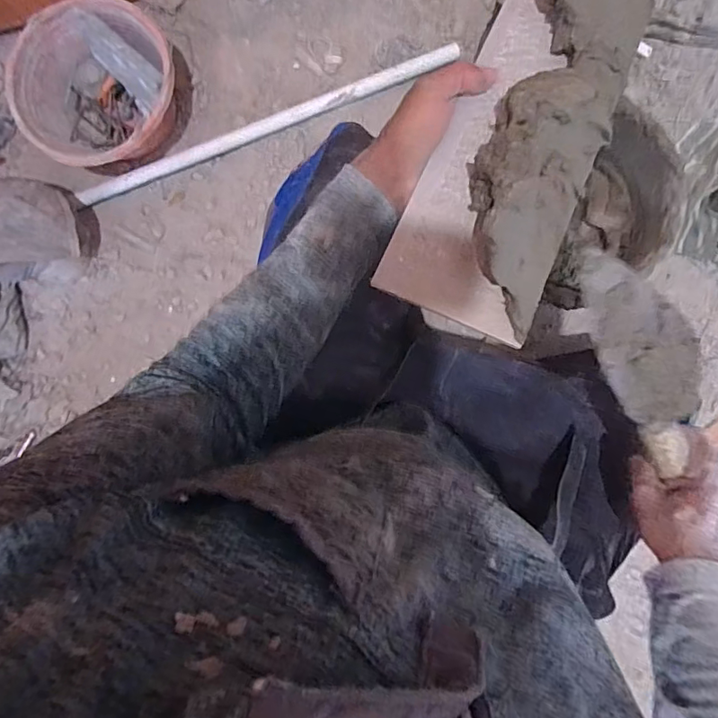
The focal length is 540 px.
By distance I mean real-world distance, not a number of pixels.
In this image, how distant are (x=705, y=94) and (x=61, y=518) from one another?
98.9 centimetres

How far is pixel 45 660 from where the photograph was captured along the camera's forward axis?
0.166m

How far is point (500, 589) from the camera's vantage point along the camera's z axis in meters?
0.322

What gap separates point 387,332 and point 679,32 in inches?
28.03

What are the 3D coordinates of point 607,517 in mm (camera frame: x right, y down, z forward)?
(249, 156, 585)

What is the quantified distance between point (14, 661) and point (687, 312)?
0.913 m

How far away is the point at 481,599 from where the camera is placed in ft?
0.989

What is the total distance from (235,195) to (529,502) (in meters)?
0.644

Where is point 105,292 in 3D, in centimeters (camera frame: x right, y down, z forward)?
(-44.3, -11.9, 91.0)

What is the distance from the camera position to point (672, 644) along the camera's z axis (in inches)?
18.46

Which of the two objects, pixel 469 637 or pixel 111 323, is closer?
pixel 469 637

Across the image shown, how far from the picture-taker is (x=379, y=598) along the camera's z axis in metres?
0.241

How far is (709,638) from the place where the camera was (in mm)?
449

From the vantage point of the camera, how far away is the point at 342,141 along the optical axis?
581 mm

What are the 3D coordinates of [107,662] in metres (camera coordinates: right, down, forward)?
(-0.078, 0.092, 0.172)

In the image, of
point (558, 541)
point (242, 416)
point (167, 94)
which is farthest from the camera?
point (167, 94)

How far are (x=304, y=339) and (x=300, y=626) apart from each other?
243 mm

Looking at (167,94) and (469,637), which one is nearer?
(469,637)

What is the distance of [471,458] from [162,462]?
1.234 feet

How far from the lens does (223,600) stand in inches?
8.07

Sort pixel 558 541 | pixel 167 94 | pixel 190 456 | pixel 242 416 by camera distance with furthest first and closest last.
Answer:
1. pixel 167 94
2. pixel 558 541
3. pixel 242 416
4. pixel 190 456

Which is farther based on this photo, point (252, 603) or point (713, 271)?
point (713, 271)

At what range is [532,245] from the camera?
14.52 inches
